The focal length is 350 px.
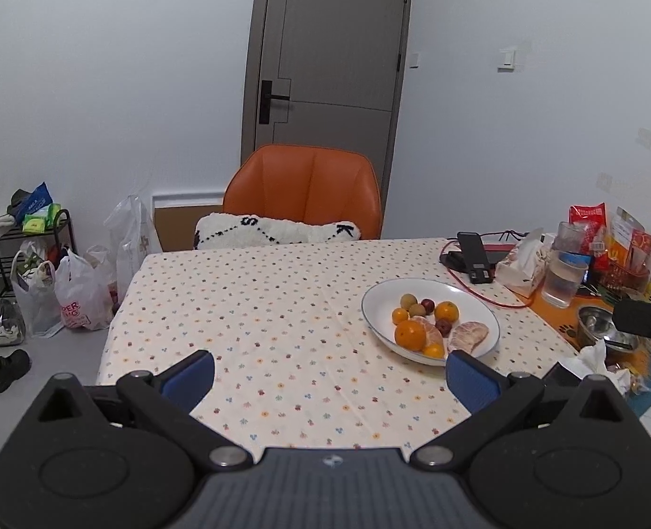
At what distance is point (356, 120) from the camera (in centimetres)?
189.1

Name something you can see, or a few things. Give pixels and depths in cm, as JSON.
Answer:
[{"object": "orange chair", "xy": [305, 195], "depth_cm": 108.1}, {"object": "dotted tablecloth", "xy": [264, 304], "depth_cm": 54.3}, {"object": "white plate", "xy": [378, 297], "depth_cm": 53.5}]

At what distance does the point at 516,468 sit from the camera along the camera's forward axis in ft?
0.162

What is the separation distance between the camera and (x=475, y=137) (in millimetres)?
1361

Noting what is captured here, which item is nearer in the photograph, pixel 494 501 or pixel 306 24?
pixel 494 501

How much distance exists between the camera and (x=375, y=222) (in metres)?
0.975

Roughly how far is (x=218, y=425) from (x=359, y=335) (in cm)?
23.9

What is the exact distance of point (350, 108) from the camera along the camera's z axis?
72.85 inches

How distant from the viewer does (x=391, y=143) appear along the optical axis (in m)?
2.020

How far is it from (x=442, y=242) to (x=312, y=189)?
0.438 metres

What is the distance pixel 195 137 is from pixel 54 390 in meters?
1.855

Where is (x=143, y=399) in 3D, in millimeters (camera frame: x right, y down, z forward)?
(-47, 34, 76)

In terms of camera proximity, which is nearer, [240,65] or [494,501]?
[494,501]

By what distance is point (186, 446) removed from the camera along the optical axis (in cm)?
6.1

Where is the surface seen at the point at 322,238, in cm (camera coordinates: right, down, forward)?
(-0.8, -7.1, 98.2)

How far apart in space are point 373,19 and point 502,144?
3.604 feet

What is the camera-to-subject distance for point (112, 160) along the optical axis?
156.3 centimetres

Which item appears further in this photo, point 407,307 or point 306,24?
point 306,24
